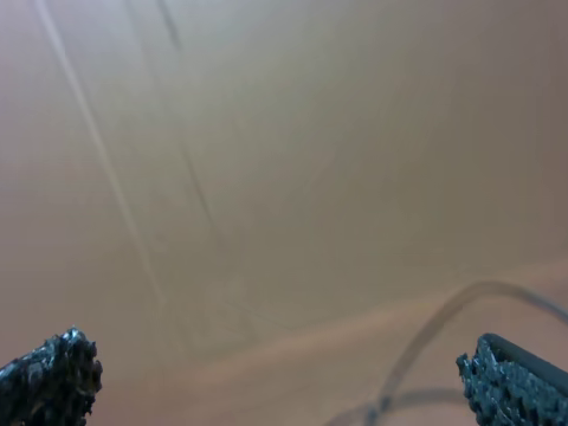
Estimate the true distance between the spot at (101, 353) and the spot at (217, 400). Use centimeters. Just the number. 28
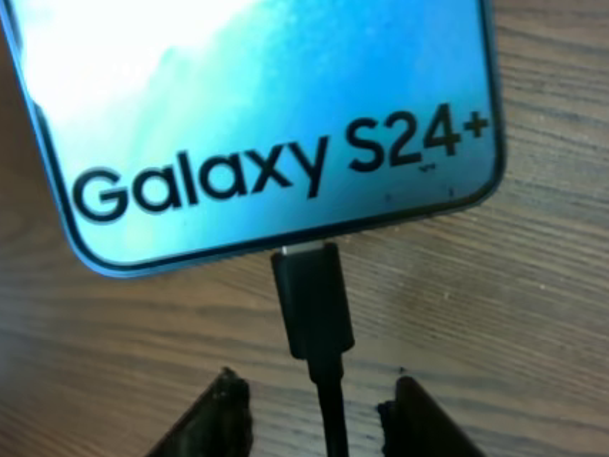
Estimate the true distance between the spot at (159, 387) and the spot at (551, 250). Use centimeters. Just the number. 22
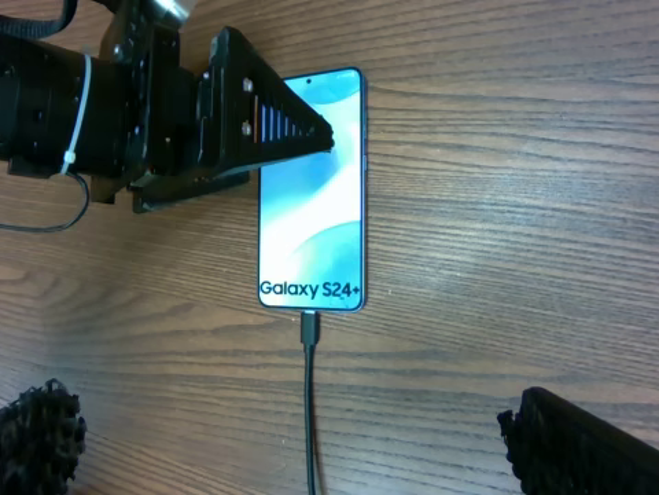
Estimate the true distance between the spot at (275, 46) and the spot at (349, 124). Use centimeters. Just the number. 9
